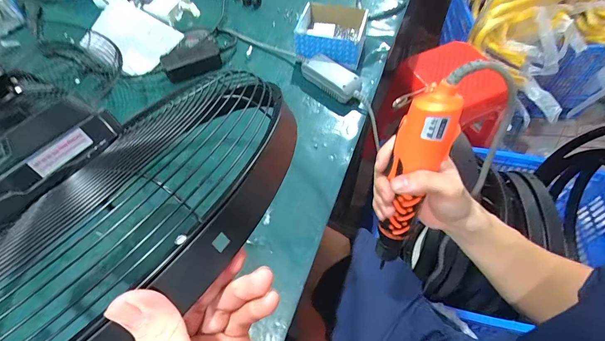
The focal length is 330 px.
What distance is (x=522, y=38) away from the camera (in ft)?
3.570

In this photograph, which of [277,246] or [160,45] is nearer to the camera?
[277,246]

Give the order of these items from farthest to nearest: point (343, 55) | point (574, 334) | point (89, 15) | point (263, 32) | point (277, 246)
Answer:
1. point (89, 15)
2. point (263, 32)
3. point (343, 55)
4. point (277, 246)
5. point (574, 334)

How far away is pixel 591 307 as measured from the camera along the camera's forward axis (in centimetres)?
28.8

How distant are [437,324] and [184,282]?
41.9 centimetres

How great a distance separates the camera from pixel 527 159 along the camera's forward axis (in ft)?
3.011

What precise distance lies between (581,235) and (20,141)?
1246 millimetres

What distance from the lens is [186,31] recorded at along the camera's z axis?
0.764m

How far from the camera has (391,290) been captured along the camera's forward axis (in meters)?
0.568

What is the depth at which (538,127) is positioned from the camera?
141.0cm

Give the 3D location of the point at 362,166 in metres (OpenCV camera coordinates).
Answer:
(0.225, -0.015, 1.212)

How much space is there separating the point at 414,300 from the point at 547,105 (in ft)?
2.705

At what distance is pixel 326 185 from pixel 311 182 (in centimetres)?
2.5

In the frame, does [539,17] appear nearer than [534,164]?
No

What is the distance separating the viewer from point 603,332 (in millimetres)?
249

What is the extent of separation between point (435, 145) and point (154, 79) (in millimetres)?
579

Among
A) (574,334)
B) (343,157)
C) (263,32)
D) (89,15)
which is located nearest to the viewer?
(574,334)

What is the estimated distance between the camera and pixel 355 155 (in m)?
1.168

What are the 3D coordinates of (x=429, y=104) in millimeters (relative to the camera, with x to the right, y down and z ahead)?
(109, -57, 280)

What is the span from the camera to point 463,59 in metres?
1.044

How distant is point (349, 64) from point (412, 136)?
1.289ft

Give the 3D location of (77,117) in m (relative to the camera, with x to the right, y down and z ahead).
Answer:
(-0.212, -0.050, 0.308)
